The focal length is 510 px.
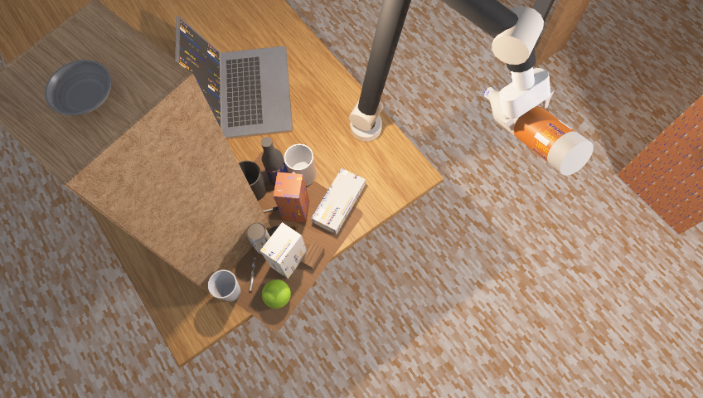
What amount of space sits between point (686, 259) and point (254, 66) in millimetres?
1935

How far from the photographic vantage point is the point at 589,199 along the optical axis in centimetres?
226.9

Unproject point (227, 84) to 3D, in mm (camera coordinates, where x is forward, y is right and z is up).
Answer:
(1680, -410, 377)

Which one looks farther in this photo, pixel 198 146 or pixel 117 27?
pixel 198 146

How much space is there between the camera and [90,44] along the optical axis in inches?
33.09

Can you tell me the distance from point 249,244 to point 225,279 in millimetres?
119

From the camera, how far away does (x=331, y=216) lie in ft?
4.81

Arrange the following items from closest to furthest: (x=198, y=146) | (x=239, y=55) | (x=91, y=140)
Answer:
(x=91, y=140) → (x=198, y=146) → (x=239, y=55)

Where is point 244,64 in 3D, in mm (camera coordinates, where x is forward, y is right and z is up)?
(1711, -359, 454)

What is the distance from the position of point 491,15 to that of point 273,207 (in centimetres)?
82.6

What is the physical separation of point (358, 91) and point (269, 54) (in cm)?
33.5

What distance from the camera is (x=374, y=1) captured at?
2.73 metres

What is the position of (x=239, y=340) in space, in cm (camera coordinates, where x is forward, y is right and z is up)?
(206.6, -45.7, -57.5)

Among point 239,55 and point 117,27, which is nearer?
point 117,27

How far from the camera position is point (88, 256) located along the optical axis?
221.8 centimetres

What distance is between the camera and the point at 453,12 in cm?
269.2

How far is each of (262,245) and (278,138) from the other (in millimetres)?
391

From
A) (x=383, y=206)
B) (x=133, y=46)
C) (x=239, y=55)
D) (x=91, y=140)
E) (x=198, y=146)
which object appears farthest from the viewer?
(x=239, y=55)

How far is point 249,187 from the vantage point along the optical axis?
122.3cm

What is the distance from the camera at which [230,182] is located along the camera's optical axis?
1.13 meters

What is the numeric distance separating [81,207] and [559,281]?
2.13 meters

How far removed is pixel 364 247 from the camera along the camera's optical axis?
2.21 metres

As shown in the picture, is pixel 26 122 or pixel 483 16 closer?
pixel 26 122
